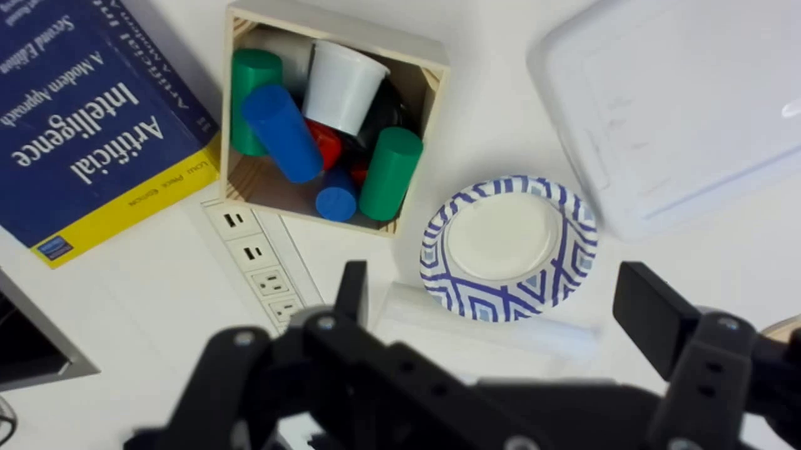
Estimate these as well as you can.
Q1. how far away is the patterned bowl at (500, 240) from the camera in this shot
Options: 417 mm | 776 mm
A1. 417 mm

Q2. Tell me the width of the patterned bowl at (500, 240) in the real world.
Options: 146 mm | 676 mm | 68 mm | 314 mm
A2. 146 mm

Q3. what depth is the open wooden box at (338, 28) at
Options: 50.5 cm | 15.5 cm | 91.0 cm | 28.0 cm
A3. 28.0 cm

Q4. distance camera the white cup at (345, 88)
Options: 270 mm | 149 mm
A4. 270 mm

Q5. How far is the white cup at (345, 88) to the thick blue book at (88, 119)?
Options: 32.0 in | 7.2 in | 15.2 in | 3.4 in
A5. 7.2 in

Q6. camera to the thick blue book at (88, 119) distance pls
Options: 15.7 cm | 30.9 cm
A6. 30.9 cm

